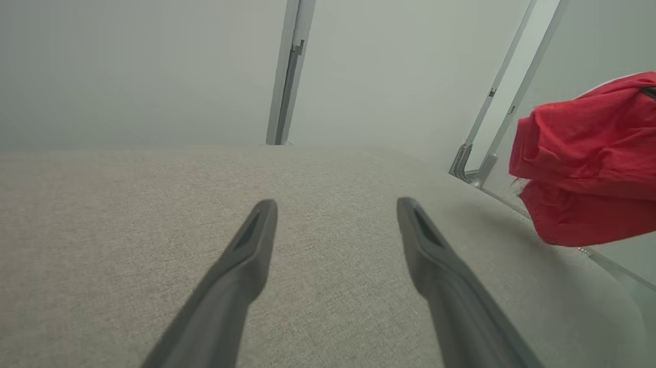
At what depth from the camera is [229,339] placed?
0.215ft

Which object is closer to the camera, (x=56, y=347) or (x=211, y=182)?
(x=56, y=347)

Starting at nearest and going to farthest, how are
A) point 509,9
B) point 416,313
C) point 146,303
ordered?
point 146,303 → point 416,313 → point 509,9

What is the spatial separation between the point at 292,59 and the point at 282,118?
0.475 feet

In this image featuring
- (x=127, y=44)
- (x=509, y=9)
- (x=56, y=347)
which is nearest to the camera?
(x=56, y=347)

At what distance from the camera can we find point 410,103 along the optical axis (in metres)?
1.02

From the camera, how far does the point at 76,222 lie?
0.21m

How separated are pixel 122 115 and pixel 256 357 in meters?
0.58

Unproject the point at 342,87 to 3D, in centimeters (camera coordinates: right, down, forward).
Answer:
(4.0, -26.6, 83.5)

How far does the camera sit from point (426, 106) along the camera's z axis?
3.541 feet

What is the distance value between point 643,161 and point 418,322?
0.892 feet

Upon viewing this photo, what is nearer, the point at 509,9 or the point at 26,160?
the point at 26,160

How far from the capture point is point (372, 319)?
0.20 m

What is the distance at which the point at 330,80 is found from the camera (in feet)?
2.63

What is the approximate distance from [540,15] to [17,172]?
1.44 m

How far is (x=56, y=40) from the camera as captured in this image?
0.47 meters

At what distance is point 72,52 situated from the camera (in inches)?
19.10

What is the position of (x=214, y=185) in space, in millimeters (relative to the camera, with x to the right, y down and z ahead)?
(-108, 2, 294)

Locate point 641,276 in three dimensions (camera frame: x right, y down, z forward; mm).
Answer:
(1003, 297, 883)

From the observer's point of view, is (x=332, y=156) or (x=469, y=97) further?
(x=469, y=97)

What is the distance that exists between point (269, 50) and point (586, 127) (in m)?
0.59

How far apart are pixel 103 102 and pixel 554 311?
0.71 meters

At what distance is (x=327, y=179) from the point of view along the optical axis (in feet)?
1.21
